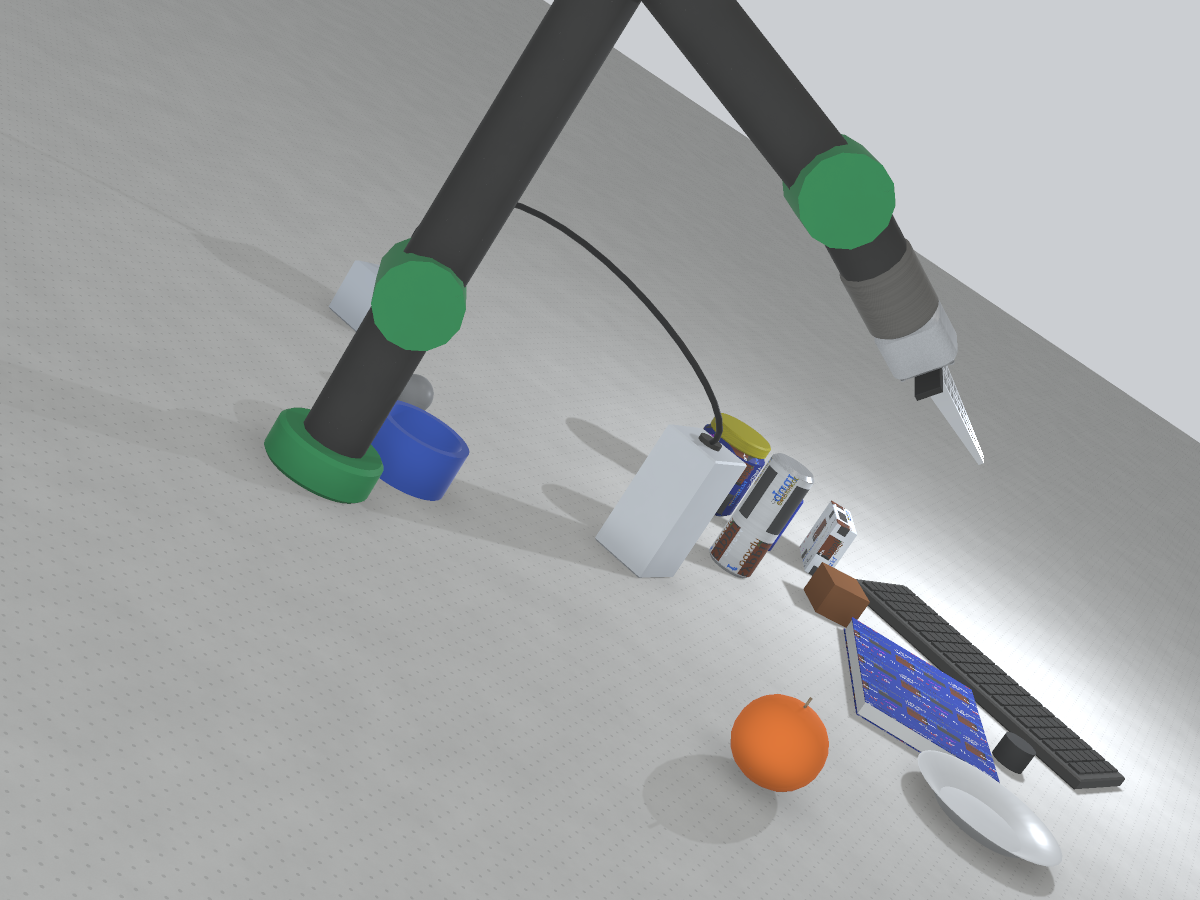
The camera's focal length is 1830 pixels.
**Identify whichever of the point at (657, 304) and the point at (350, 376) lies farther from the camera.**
My answer is the point at (657, 304).

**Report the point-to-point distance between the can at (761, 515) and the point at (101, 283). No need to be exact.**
Just about 0.7 m.

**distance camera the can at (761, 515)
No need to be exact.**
It's about 1.9 m away.

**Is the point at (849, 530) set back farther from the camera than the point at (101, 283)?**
Yes

